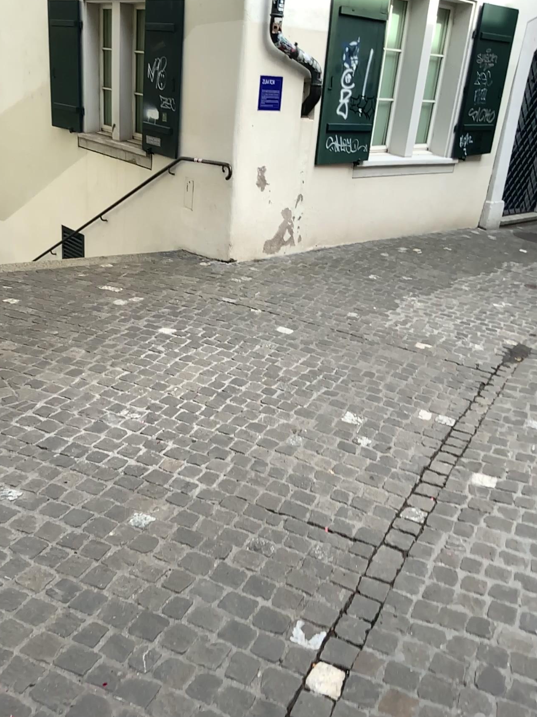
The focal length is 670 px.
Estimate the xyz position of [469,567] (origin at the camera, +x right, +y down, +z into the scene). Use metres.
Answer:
(0.72, 0.75, 2.42)

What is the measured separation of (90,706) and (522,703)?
1.16 metres

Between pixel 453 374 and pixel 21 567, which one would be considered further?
pixel 453 374

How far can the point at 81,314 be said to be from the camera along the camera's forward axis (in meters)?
4.53

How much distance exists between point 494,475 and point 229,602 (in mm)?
1499

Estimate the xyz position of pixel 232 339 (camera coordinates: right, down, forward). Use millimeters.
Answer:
(-231, -120, 4276)

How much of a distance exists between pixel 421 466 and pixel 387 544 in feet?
2.26

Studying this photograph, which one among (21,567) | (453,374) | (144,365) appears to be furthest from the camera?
(453,374)

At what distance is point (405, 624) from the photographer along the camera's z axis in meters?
2.12

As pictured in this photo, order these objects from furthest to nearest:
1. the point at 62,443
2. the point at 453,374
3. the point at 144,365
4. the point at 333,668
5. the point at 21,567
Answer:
the point at 453,374 > the point at 144,365 > the point at 62,443 > the point at 21,567 > the point at 333,668

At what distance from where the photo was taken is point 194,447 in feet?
10.00

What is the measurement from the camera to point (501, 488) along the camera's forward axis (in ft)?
9.71

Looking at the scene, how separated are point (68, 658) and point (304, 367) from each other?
244cm

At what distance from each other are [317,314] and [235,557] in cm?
279

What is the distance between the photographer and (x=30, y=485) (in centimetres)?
262

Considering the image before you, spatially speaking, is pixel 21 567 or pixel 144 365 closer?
pixel 21 567

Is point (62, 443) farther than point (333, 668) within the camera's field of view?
Yes

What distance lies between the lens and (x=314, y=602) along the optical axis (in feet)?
7.16

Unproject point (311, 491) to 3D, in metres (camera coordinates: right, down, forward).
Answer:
(0.18, 0.56, 2.82)

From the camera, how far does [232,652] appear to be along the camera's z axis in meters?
1.93

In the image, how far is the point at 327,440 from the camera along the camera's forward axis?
3.26 metres

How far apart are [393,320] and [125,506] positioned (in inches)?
117

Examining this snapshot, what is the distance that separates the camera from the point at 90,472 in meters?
2.75
